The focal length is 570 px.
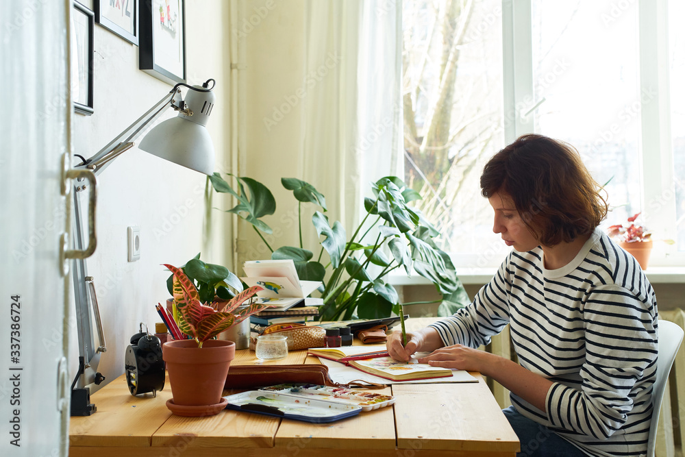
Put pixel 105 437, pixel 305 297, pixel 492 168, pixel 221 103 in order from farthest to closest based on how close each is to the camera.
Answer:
1. pixel 221 103
2. pixel 305 297
3. pixel 492 168
4. pixel 105 437

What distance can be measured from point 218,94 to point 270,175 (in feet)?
1.45

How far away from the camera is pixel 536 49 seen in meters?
2.68

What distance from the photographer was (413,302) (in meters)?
2.51

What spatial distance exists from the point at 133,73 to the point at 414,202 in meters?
1.50

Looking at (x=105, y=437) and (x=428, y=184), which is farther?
(x=428, y=184)

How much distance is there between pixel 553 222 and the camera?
1307mm

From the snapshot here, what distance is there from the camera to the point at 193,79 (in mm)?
1973

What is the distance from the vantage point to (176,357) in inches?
37.4

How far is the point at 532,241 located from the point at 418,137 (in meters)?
1.42

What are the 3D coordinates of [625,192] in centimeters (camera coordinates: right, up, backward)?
(133, 17, -267)

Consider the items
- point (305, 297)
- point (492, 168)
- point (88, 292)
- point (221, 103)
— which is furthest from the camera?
point (221, 103)

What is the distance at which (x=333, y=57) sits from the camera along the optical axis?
246 centimetres

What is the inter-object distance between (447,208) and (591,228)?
1382 mm

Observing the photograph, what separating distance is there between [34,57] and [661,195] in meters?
2.71

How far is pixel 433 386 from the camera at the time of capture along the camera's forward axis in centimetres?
118

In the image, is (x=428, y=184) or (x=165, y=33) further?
(x=428, y=184)

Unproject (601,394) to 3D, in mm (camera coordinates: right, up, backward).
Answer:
(528, -340, -1156)

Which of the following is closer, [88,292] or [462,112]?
[88,292]

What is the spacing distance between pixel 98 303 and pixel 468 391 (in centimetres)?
83

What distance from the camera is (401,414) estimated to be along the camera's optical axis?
39.0 inches

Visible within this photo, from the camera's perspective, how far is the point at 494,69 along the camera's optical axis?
268cm

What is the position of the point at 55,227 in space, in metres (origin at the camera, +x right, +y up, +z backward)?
(-0.34, 0.00, -0.66)
